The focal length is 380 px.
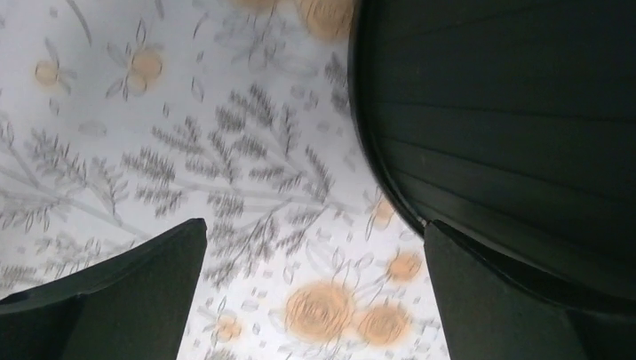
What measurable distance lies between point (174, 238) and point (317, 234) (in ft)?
0.316

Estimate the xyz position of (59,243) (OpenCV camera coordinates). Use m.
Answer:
(-0.126, 0.031, 0.185)

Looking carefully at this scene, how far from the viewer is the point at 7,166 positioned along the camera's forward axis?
0.567ft

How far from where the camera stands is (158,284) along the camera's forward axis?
4.27 inches

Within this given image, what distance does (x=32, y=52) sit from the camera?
0.537ft

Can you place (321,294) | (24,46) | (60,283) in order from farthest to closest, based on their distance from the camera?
(321,294) → (24,46) → (60,283)

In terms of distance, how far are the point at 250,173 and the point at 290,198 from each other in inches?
0.96

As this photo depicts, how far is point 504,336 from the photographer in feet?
0.286

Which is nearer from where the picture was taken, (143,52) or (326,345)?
(143,52)

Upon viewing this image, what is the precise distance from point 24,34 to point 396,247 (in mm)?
204

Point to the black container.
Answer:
[547,96]

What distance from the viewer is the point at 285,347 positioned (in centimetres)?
22.0

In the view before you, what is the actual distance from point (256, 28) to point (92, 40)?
2.81 inches

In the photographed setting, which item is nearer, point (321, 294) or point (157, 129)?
point (157, 129)

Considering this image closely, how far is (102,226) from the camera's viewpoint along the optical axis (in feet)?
0.611

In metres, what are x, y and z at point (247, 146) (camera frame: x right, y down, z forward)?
(-0.035, -0.017, 0.189)

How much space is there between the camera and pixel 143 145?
0.592 ft

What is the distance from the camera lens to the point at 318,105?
189 millimetres
